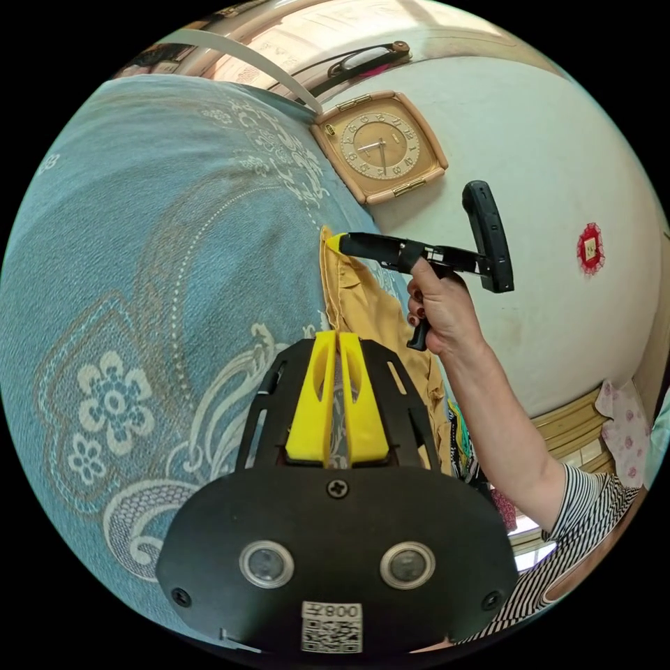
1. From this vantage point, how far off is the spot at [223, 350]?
114 mm
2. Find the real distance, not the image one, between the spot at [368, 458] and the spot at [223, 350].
106 mm
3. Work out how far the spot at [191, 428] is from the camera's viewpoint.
84 mm
